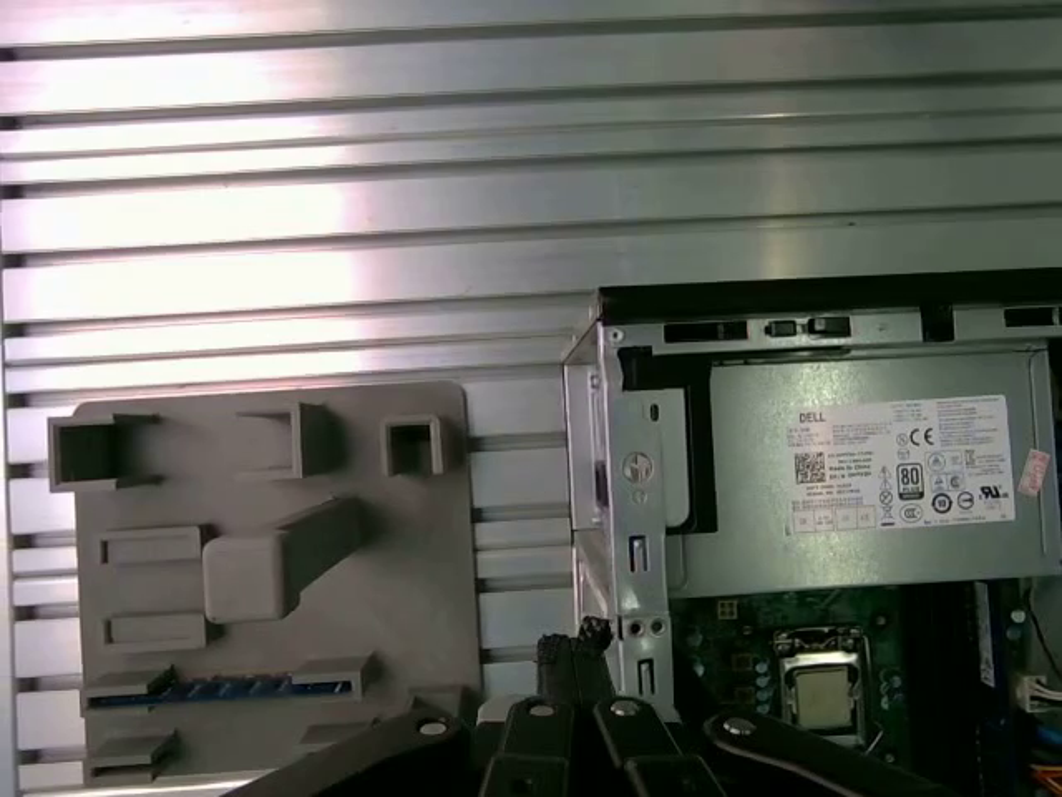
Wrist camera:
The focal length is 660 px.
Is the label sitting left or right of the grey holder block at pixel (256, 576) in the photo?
right

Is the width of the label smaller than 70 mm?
yes

